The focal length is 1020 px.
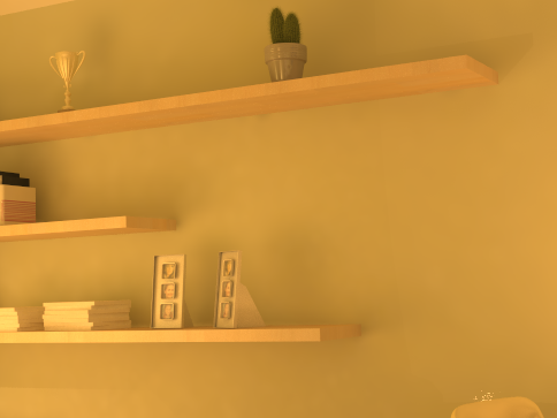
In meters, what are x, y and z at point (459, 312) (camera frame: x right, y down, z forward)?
(0.59, 0.34, 3.29)

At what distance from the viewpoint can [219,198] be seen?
3775 millimetres

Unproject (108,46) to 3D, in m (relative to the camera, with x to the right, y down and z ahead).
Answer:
(-0.67, -0.65, 4.08)

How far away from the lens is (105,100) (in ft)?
13.3

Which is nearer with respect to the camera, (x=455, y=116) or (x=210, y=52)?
(x=455, y=116)

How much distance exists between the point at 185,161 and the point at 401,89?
3.14 ft

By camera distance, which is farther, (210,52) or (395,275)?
(210,52)

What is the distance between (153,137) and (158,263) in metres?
0.52

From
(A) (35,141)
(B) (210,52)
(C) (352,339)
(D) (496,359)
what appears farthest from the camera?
(A) (35,141)

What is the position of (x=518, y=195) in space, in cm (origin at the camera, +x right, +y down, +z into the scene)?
(76, -4, 321)

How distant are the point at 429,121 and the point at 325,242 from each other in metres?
0.56

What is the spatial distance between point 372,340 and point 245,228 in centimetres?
64

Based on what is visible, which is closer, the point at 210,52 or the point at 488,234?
the point at 488,234

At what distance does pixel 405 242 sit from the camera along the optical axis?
3.39 metres

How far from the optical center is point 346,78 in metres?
3.20

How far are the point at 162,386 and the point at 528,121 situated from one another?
5.50 feet

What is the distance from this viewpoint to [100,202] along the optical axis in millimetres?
4053

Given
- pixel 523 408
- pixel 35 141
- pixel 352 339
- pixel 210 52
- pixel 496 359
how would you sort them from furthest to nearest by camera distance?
pixel 35 141, pixel 210 52, pixel 352 339, pixel 496 359, pixel 523 408

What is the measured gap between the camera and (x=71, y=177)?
413cm

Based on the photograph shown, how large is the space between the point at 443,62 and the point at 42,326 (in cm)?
191

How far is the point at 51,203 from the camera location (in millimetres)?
4181

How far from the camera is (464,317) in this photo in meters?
3.28

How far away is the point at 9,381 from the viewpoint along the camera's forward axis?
13.9ft
